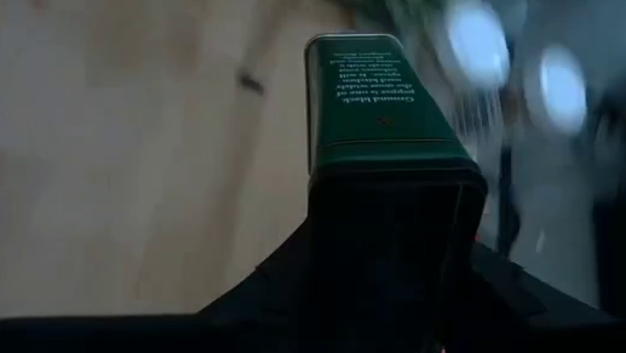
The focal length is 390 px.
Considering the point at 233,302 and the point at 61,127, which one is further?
the point at 61,127

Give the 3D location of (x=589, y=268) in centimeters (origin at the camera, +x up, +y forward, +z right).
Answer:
(-42.4, 172.3, 126.9)

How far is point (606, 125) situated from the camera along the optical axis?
1948 mm

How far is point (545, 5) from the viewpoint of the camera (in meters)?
1.917

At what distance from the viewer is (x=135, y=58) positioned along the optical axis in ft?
1.253

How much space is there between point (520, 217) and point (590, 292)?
540mm

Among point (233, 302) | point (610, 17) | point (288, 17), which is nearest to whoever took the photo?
point (233, 302)

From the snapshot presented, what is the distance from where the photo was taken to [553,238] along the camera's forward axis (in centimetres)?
166.6

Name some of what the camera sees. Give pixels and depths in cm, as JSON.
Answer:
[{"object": "dark green box", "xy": [383, 103], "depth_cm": 8.4}]

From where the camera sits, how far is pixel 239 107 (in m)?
0.415

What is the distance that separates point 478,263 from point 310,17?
0.441 metres

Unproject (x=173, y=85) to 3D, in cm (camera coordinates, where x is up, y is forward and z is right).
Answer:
(8.9, 39.2, -13.5)

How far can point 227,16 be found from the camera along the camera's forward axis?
424 millimetres

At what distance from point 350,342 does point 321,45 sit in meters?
0.080

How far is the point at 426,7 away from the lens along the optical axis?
38.2cm

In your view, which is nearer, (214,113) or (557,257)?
(214,113)

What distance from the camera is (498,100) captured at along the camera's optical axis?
9.87 inches

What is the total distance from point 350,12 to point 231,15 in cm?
15.2
